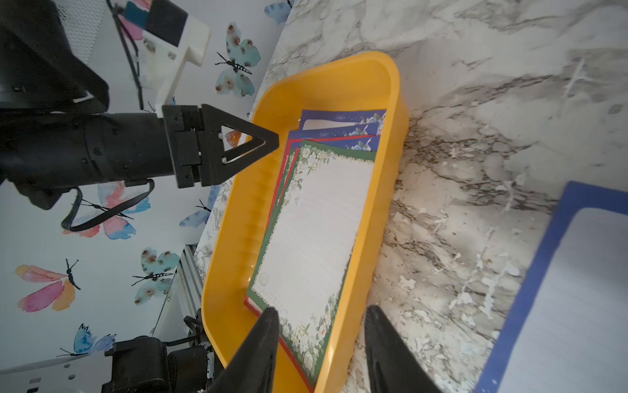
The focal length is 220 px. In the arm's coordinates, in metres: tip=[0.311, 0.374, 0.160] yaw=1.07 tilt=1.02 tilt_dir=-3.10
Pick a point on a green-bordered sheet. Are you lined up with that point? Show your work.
Green-bordered sheet: at (315, 231)
Where the gripper would land, going straight down: (422, 302)
Offset right in the picture ≈ -0.124 m
Offset up in the picture ≈ 0.077 m
Picture right, in the arm's axes = (cos(yaw), sin(yaw)) = (cos(1.07), sin(1.07)) = (0.480, 0.877)
Picture up, in the arm's axes = (-sin(yaw), cos(yaw)) = (-0.877, 0.480)
Move = offset right · picture right + offset up · picture up = -0.124 · (0.480, 0.877) + 0.077 · (-0.877, 0.480) = (-0.127, -0.072) m
New position = tip + move = (0.311, 0.374) + (-0.127, -0.072) = (0.184, 0.302) m
Length of the move = √((-0.127)² + (-0.072)²) = 0.146 m
Lined up (within 0.02 m)? 0.146 ≥ 0.02, so no
